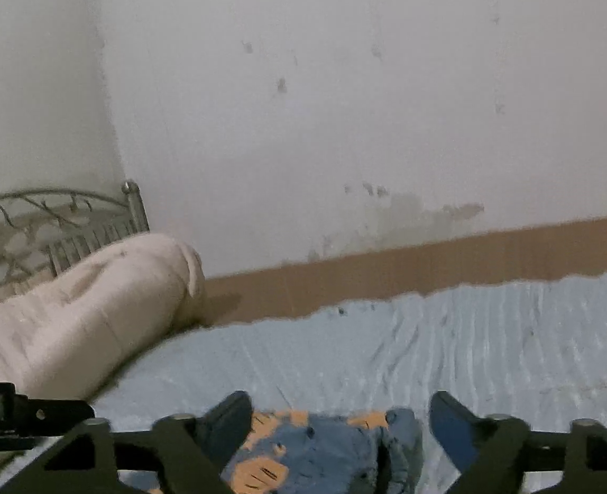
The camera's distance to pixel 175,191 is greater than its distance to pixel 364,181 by 39 centimetres.
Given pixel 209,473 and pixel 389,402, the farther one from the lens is pixel 389,402.
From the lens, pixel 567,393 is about 26 centimetres away.
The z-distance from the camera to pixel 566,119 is 107 centimetres.
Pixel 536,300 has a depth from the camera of 44 centimetres.
